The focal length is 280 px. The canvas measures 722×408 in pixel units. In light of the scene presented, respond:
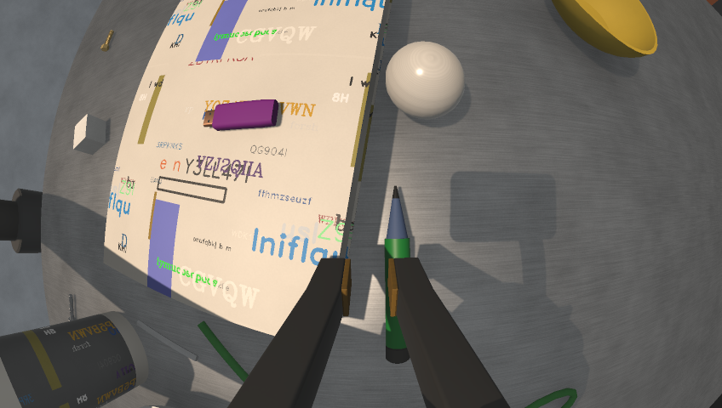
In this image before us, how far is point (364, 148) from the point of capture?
144 millimetres

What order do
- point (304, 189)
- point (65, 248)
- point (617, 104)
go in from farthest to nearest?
1. point (65, 248)
2. point (617, 104)
3. point (304, 189)

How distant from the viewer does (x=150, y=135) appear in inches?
4.71

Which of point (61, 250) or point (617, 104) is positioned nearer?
point (617, 104)

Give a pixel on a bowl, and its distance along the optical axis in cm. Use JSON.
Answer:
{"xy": [603, 35], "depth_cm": 10.5}

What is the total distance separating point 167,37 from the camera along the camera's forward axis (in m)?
0.127

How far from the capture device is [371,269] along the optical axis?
13.9cm

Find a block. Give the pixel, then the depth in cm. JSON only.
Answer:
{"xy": [89, 134], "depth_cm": 14.6}

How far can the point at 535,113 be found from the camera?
5.47 inches

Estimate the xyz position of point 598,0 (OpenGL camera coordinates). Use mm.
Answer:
(210, 181, -131)

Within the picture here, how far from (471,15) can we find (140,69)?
269 millimetres

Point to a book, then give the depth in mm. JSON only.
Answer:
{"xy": [246, 186], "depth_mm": 112}

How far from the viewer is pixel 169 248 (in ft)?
0.369

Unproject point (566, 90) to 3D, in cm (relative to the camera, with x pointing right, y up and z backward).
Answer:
(13.7, 7.6, -13.8)

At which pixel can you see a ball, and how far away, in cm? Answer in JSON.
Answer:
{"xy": [425, 80], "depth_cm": 10.8}

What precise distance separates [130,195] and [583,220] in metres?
0.266

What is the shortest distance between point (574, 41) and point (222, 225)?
26.2 cm

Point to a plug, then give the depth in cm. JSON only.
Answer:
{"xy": [243, 115], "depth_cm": 10.8}

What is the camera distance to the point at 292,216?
4.28 inches

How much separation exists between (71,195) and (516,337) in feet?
1.266

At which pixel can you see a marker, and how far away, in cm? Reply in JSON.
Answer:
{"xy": [394, 249], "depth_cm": 12.7}

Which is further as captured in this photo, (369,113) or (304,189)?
(369,113)

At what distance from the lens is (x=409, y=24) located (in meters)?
0.150
